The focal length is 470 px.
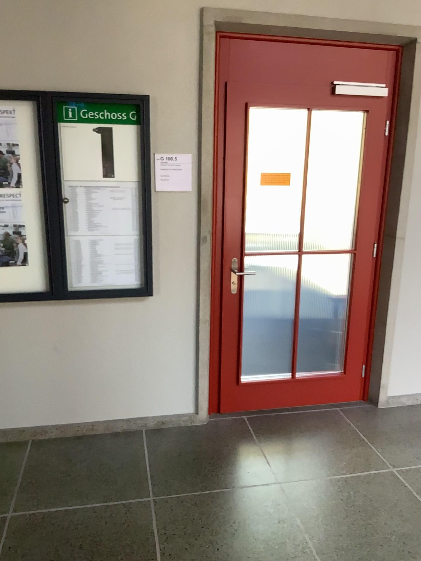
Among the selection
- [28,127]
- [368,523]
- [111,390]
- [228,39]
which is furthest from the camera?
[111,390]

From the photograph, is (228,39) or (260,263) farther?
(260,263)

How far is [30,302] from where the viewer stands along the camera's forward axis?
2709 mm

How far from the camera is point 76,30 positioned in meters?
2.44

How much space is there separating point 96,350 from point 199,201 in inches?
43.3

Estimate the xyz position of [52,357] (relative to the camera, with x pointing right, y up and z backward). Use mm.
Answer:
(-940, -496, -2811)

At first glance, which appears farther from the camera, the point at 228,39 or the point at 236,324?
the point at 236,324

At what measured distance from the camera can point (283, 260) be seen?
3010mm

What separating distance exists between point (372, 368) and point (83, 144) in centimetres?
242

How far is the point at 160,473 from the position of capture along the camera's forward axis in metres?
2.54

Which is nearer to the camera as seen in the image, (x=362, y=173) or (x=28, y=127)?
(x=28, y=127)

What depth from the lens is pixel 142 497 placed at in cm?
236

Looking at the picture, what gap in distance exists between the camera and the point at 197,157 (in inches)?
108

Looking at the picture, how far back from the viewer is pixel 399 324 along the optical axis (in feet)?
10.5

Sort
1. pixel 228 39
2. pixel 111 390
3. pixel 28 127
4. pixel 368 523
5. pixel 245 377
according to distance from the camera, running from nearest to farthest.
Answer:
pixel 368 523
pixel 28 127
pixel 228 39
pixel 111 390
pixel 245 377

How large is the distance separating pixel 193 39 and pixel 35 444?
248cm

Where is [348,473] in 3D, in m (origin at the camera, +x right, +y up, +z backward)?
(0.76, -1.09, -2.57)

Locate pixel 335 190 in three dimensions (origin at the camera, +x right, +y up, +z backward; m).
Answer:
(0.81, 0.54, -3.03)

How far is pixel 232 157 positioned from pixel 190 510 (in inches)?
76.2

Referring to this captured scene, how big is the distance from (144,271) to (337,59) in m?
1.73

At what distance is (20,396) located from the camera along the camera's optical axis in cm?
283

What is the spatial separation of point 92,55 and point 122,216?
87 centimetres

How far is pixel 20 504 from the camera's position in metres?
2.30
